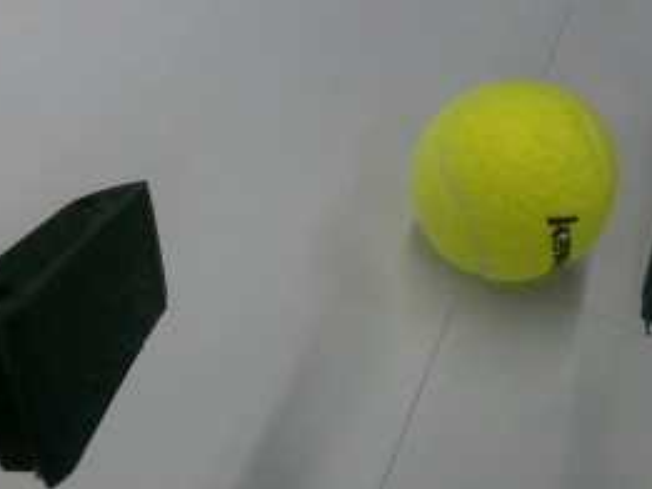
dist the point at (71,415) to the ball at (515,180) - 12.3cm.
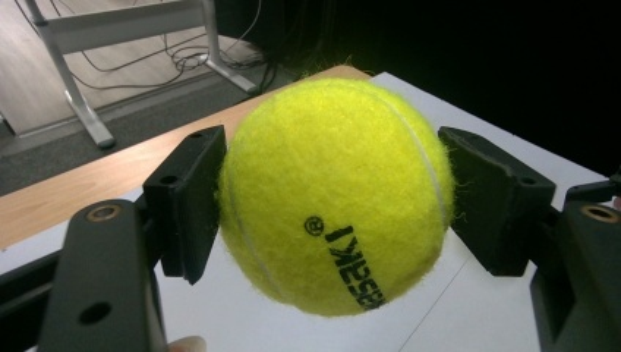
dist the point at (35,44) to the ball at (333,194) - 269.5cm.
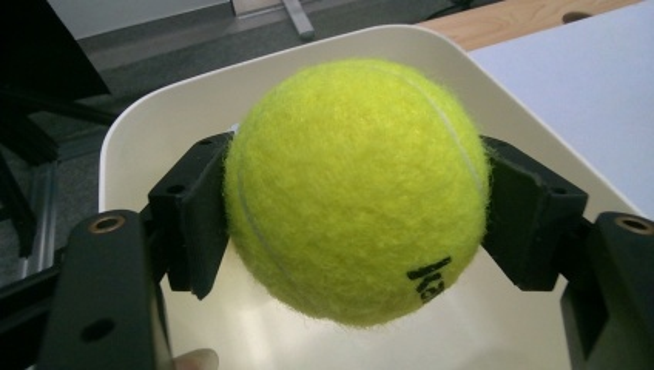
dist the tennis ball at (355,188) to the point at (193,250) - 4.1cm.
